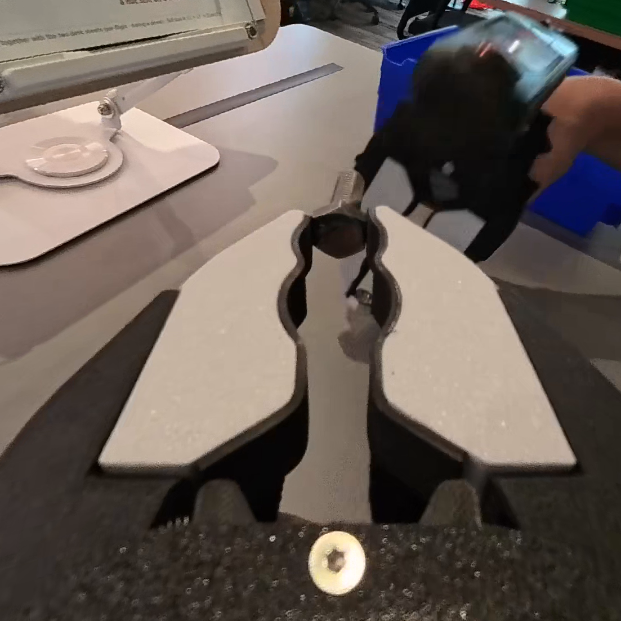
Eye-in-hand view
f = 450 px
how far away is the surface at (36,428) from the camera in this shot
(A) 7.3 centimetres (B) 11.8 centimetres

A

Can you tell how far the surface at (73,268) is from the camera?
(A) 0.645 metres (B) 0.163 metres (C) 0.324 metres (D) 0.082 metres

C

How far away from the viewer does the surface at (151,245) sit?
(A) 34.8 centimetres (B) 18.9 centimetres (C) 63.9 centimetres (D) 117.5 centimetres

A

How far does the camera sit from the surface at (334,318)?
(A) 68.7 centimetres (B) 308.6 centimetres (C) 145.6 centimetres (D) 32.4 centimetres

D

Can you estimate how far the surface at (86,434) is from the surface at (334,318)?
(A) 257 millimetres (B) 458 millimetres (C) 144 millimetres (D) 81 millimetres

A

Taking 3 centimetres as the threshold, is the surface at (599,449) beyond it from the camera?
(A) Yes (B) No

A

